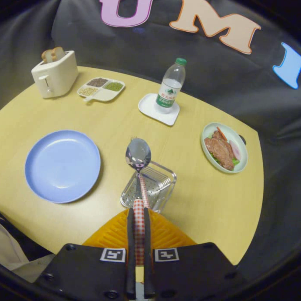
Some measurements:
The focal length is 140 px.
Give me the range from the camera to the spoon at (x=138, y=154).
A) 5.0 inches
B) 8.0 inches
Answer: B
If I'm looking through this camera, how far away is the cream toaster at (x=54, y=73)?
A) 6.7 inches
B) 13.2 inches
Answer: B
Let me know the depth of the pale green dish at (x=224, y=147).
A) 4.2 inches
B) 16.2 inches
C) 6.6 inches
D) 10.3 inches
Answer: B
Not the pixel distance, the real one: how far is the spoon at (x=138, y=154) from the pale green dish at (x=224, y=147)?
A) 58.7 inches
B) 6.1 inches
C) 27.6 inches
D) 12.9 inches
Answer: D
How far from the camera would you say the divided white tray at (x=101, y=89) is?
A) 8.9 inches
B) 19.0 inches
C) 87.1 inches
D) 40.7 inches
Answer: B
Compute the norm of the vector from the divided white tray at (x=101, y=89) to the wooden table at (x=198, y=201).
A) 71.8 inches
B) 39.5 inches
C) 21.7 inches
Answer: C
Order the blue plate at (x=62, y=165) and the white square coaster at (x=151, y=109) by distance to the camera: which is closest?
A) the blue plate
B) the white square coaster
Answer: A
